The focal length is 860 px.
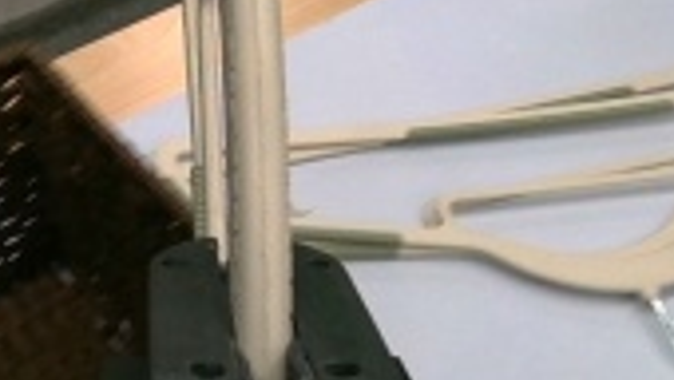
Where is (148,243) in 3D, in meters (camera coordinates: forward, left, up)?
(0.298, 0.067, -0.019)

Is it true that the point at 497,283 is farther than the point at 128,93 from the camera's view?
No

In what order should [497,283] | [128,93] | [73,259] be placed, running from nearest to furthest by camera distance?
[73,259] → [497,283] → [128,93]

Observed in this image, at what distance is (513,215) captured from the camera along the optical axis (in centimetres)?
45.5

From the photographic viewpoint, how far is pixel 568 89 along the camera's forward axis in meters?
0.53

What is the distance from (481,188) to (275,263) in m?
0.39

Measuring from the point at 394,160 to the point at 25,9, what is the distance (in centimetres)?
128.5

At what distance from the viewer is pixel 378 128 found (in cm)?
48.4

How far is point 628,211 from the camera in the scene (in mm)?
465

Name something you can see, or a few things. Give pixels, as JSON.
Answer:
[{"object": "cream plastic hanger", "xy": [255, 144]}]

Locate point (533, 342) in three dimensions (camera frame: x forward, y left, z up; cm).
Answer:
(40.0, -8.3, -6.8)

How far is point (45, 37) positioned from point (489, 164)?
1.22m

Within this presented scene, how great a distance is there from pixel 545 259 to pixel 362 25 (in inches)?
7.91

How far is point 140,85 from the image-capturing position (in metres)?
0.52

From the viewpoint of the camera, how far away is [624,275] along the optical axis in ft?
1.41

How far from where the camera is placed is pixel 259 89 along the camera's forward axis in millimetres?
84

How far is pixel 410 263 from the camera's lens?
423 mm

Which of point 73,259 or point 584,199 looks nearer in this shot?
point 73,259
